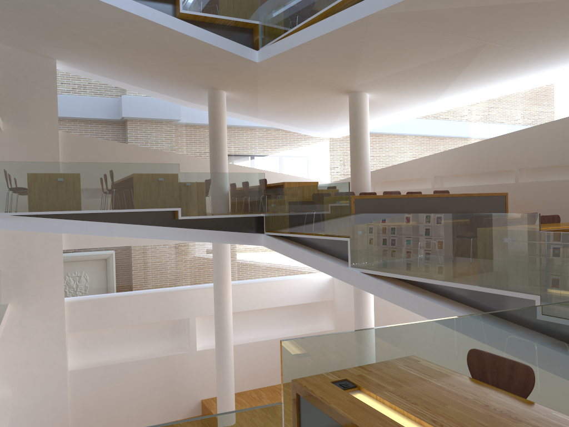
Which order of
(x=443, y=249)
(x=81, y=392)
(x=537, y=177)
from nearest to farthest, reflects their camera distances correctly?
(x=443, y=249) → (x=537, y=177) → (x=81, y=392)

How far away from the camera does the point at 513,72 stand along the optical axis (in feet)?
28.0

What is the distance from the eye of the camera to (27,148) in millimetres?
11359

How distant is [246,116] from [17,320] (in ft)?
25.6

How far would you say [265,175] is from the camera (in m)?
14.1

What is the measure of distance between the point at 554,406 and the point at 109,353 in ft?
38.1

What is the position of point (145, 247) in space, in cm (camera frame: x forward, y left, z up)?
(1288, 364, -88)

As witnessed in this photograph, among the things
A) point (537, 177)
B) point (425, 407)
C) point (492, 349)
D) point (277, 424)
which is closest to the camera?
point (425, 407)

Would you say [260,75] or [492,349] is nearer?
[492,349]

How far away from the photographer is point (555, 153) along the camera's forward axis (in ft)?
27.6

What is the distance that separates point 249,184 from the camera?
9094 millimetres

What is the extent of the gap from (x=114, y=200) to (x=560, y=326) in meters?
6.74

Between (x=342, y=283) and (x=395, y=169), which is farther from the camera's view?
(x=342, y=283)

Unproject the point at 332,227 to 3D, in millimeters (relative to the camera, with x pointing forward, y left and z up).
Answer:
(7393, -713, -213)

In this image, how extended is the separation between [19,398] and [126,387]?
2.40 metres

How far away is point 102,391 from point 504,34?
11.6 metres

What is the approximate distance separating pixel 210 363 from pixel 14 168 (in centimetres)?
791

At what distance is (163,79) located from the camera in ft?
37.9

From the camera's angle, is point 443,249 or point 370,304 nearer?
point 443,249

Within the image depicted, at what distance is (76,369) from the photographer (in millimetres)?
11972

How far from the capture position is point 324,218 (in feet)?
24.8

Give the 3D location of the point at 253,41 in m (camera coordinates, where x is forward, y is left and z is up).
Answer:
(9.44, 0.59, 3.28)

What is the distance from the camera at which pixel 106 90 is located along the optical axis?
40.9 feet
